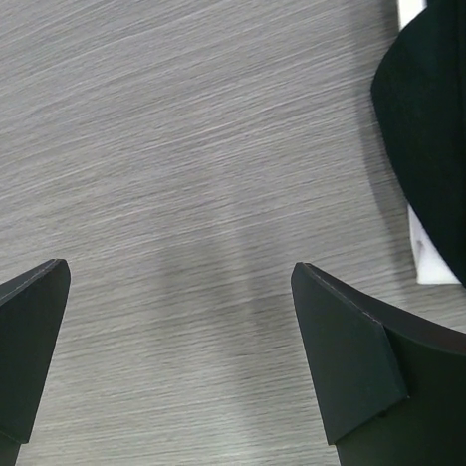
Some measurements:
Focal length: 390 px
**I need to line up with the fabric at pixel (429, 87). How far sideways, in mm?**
Right by 119 mm

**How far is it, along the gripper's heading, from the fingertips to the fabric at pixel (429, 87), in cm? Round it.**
9 cm

